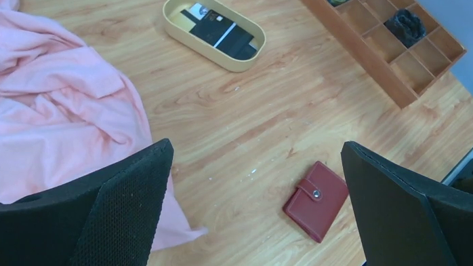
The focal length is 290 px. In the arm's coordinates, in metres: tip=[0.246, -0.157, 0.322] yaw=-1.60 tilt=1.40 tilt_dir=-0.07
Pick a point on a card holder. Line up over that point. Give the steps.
Card holder: at (313, 205)
Where the gripper would land: (201, 226)
Offset right in the picture ≈ 0.165 m
Offset up in the picture ≈ 0.037 m
Picture right, in the arm's axes = (cos(yaw), sin(yaw)) = (cos(-1.60), sin(-1.60)) = (-0.029, -1.000)
Picture up, in the arm's axes = (-sin(yaw), cos(yaw)) = (1.000, -0.029)
Move = offset right × picture right + offset up × picture up = 0.165 × (-0.029, -1.000) + 0.037 × (1.000, -0.029) = (0.032, -0.166) m
Target = tip + move = (0.246, -0.157) + (0.032, -0.166) = (0.278, -0.323) m
Length of the move = √(0.032² + (-0.166)²) = 0.169 m
Lined up before the move (within 0.02 m)? 0.169 ≥ 0.02, so no
